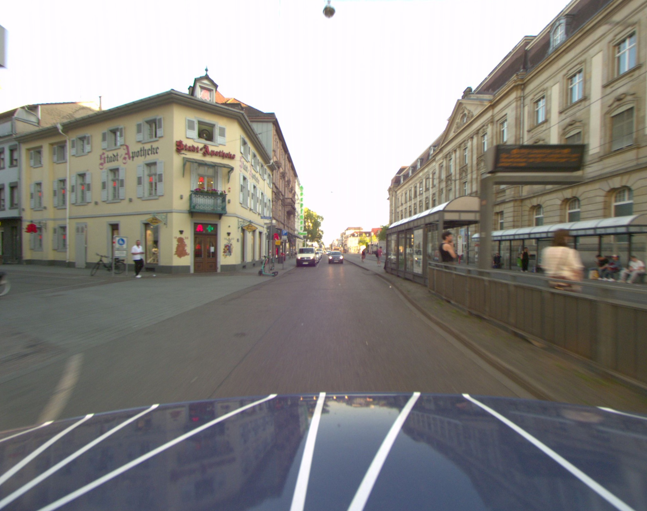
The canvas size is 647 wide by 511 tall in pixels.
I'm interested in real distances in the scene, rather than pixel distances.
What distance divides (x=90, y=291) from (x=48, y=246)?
16433 millimetres

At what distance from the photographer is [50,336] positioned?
5.43 m

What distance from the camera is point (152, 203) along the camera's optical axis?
654 inches

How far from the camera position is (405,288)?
10.6 metres

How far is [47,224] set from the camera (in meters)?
21.4

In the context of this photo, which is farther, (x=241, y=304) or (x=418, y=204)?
(x=418, y=204)

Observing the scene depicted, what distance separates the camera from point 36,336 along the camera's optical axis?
537cm

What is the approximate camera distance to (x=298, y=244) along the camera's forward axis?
57.6 meters

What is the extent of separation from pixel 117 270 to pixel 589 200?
1209 inches

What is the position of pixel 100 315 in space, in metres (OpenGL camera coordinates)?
(-5.71, -1.52, -7.13)

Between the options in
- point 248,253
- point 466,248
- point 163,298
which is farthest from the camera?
point 466,248

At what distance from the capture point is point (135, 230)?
1730 centimetres

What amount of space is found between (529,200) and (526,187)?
82.8ft

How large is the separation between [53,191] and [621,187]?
1555 inches

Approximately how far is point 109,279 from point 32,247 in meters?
15.7

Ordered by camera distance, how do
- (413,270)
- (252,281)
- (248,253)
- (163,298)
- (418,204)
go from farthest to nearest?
(418,204), (248,253), (252,281), (413,270), (163,298)

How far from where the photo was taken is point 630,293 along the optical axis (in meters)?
10.6

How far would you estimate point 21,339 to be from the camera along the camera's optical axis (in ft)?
17.1

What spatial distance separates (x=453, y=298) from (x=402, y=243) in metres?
6.78

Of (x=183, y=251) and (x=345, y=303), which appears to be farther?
(x=183, y=251)

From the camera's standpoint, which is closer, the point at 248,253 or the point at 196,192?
the point at 196,192

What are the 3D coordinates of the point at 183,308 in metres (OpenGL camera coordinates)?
(-4.03, -1.53, -8.04)

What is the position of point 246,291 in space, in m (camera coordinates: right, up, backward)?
(-3.12, -1.46, -11.29)
